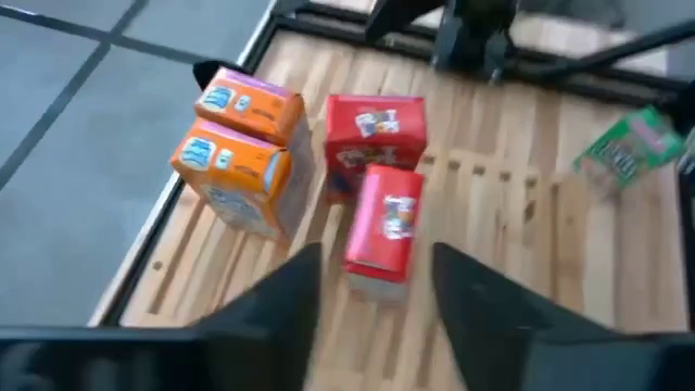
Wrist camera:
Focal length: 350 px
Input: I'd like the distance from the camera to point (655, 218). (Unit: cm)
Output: 52.8 centimetres.
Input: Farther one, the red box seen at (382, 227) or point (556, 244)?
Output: Point (556, 244).
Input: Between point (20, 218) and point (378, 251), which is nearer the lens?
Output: Point (378, 251).
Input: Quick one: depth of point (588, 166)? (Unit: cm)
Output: 54.7 centimetres.
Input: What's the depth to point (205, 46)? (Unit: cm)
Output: 176.5 centimetres.
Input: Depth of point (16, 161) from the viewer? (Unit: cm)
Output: 148.9 centimetres.
